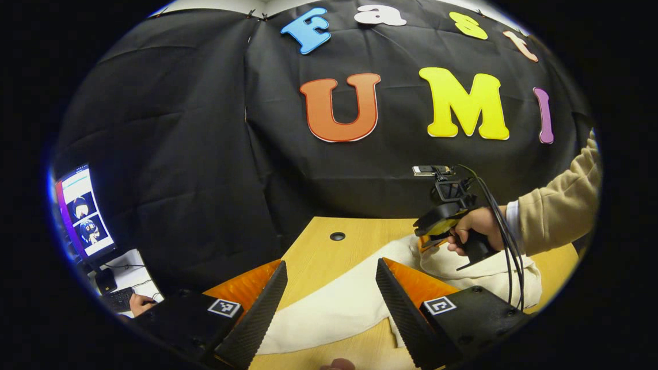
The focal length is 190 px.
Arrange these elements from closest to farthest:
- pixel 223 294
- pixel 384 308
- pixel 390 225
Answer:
1. pixel 223 294
2. pixel 384 308
3. pixel 390 225

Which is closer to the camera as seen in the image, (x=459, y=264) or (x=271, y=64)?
(x=459, y=264)

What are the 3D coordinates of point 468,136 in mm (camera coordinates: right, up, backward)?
(471, 188, -471)

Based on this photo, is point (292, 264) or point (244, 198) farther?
point (244, 198)

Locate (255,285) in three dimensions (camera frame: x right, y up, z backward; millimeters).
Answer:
(-48, -73, -96)

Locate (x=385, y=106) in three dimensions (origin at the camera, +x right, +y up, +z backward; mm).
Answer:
(191, 304, -555)

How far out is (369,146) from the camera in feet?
2.032

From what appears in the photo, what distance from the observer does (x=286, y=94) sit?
0.644 m

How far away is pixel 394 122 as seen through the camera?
56.2 cm

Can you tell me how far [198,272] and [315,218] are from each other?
2.118 feet

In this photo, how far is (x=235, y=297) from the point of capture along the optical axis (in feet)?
0.255

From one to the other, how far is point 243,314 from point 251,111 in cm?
80.5

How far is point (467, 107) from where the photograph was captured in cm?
43.7

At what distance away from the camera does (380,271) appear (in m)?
0.130

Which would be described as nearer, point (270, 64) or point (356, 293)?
point (356, 293)

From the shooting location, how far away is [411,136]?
55.1cm

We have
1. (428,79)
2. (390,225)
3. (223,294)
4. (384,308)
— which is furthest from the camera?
(390,225)

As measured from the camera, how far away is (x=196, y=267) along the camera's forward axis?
0.595 metres

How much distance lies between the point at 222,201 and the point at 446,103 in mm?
948

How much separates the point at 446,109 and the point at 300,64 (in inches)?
23.42

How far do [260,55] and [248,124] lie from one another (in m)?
0.385

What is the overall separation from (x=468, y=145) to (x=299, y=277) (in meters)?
0.699

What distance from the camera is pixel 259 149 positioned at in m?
0.746
